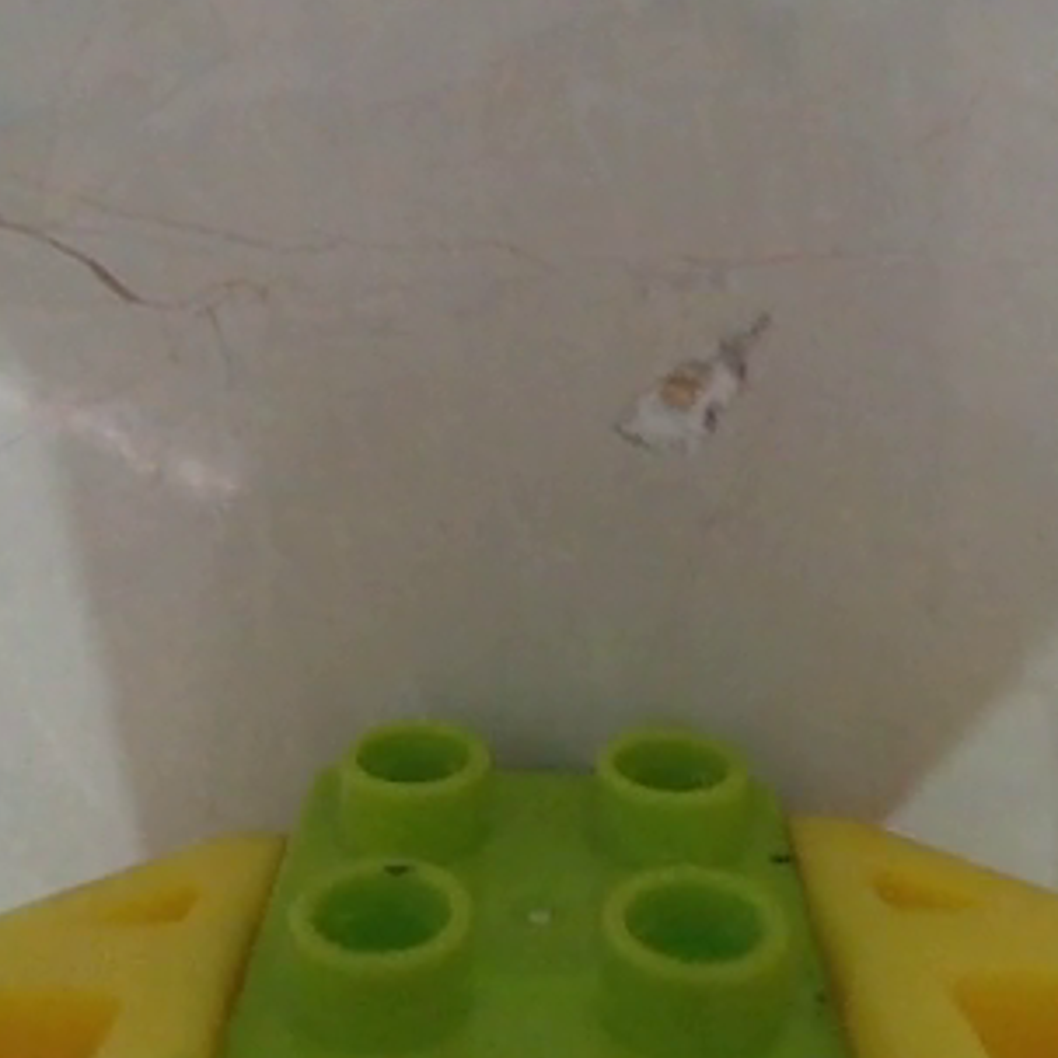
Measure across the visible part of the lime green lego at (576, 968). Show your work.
Actual span ≈ 3.1 cm
Edges: (249, 968), (822, 968)
Apparent span = 822 - 249 = 573 px
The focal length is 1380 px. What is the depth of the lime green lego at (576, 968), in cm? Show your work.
Depth = focal length × actual span / apparent span = 1380 × 3.1 / 573 = 7.5 cm
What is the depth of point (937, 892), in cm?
7.9
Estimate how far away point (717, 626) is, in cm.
9.1
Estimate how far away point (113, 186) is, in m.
0.091
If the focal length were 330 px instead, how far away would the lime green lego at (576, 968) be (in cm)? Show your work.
Depth = focal length × actual span / apparent span = 330 × 3.1 / 573 = 1.8 cm
